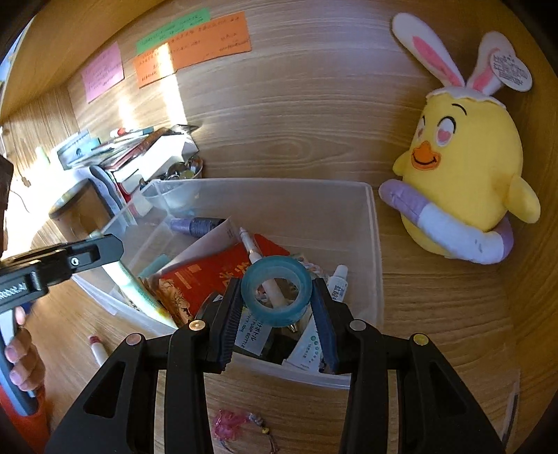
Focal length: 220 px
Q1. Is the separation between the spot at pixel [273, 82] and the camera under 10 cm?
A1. no

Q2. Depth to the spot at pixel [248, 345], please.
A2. 11.7 cm

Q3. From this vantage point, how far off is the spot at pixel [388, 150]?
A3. 25.8 cm

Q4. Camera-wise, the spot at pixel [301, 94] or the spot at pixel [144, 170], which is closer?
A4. the spot at pixel [301, 94]

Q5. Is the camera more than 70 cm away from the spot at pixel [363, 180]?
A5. no

